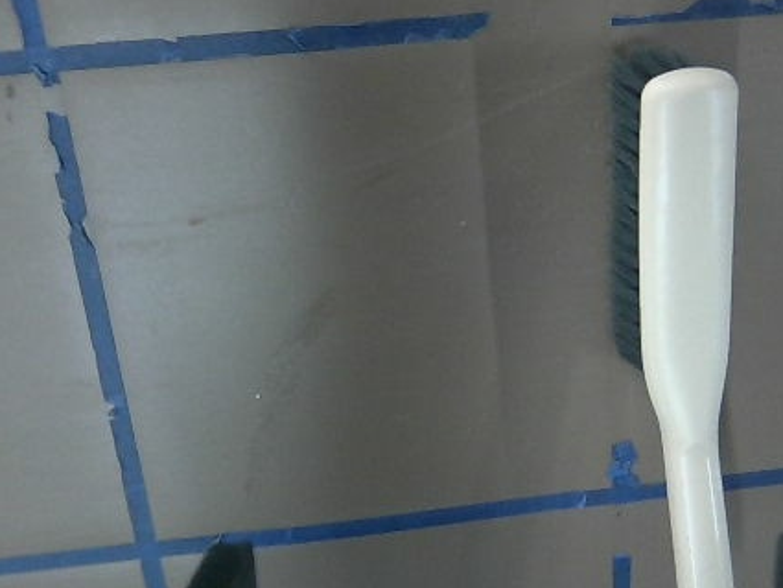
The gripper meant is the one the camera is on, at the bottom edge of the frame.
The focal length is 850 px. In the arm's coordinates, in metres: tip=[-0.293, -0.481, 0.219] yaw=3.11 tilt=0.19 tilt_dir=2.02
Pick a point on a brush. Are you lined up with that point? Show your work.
Brush: at (673, 107)
Where the gripper would land: (425, 236)
Offset right in the picture ≈ 0.092 m
Offset up in the picture ≈ 0.061 m
Picture right, in the arm's axes = (cos(yaw), sin(yaw)) = (cos(3.11), sin(3.11)) = (-1.000, 0.032)
Picture up, in the arm's axes = (-sin(yaw), cos(yaw)) = (-0.032, -1.000)
Move = offset right × picture right + offset up × picture up = 0.092 × (-1.000, 0.032) + 0.061 × (-0.032, -1.000) = (-0.094, -0.058) m
Target = tip + move = (-0.293, -0.481) + (-0.094, -0.058) = (-0.387, -0.539) m
Length of the move = √((-0.094)² + (-0.058)²) = 0.110 m
Lined up (within 0.02 m)? 0.110 ≥ 0.02, so no
